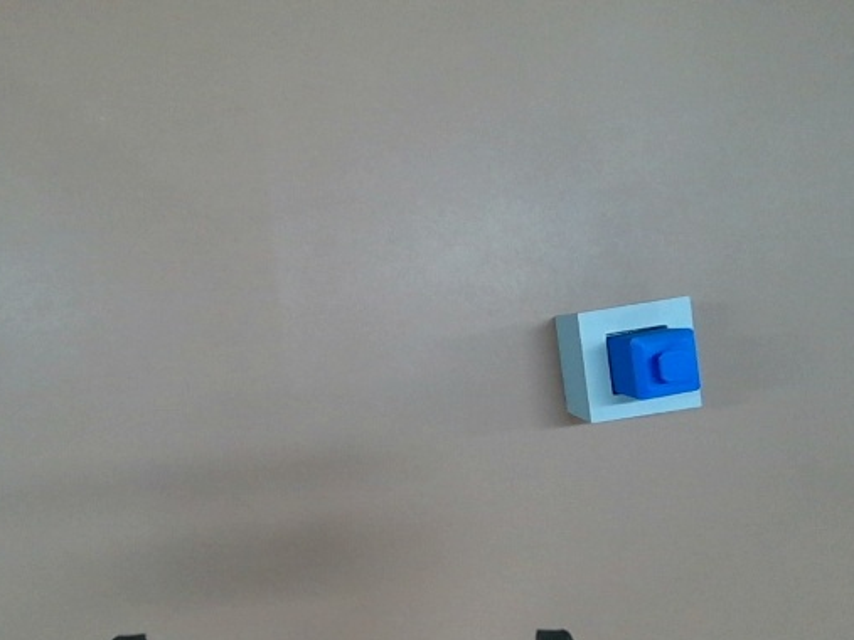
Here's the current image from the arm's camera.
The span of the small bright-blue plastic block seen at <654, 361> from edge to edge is 6.6 centimetres.
